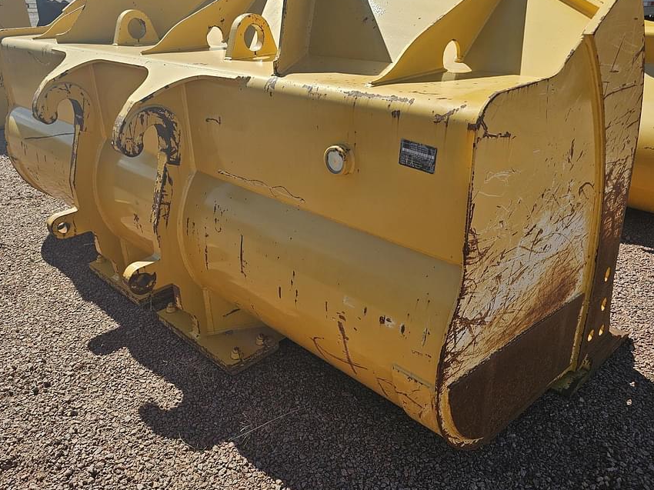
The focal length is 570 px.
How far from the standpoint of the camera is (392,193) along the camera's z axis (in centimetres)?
163

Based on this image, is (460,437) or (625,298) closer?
(460,437)

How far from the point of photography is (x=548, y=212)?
1.77 meters

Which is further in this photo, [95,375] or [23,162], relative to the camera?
[23,162]

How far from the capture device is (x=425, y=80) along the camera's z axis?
1.76 metres

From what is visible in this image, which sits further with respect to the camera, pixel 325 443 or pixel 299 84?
pixel 325 443

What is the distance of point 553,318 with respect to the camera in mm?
2022

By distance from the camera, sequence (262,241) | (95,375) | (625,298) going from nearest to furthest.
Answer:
(262,241), (95,375), (625,298)

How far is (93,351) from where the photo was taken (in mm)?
2693

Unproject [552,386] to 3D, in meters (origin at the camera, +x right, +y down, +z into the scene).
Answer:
(0.92, 0.58, 2.39)

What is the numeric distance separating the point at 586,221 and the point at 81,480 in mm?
1982

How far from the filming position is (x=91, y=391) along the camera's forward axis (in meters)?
2.42

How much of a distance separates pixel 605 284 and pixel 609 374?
0.53 m

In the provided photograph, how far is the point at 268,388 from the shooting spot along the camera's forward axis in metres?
2.43

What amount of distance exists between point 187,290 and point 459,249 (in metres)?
1.46

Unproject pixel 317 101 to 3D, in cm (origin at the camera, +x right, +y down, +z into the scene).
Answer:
(-3, -43, 172)

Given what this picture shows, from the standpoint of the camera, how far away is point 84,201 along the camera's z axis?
293cm

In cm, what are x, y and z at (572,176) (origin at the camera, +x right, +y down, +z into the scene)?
(76, -21, 182)

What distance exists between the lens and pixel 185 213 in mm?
2347

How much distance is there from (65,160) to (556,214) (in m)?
2.53

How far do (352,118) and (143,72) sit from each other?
122 cm

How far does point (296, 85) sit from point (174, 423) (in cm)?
140

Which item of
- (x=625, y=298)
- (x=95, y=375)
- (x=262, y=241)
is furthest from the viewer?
(x=625, y=298)
